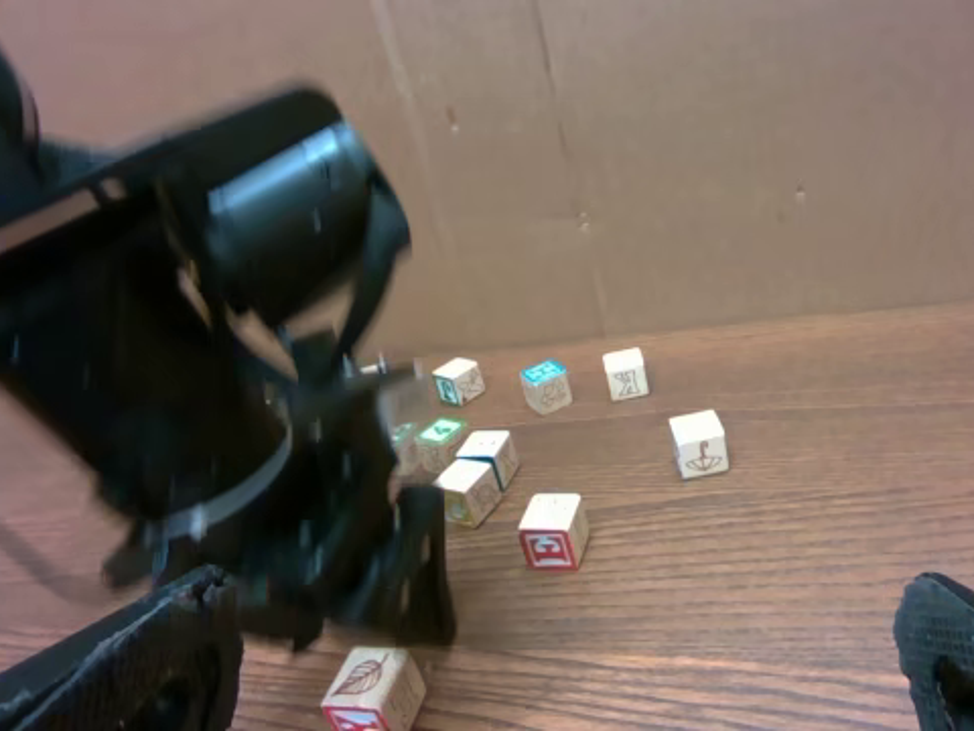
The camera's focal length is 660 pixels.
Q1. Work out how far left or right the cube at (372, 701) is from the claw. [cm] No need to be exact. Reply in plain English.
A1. That's 9 cm left.

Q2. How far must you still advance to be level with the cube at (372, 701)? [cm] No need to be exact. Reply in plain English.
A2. 12 cm along the approach axis.

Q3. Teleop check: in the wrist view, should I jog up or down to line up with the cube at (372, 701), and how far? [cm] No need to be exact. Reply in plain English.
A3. 18 cm down.

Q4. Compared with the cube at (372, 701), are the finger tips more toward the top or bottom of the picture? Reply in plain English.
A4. The finger tips are closer to the top edge than the cube at (372, 701).

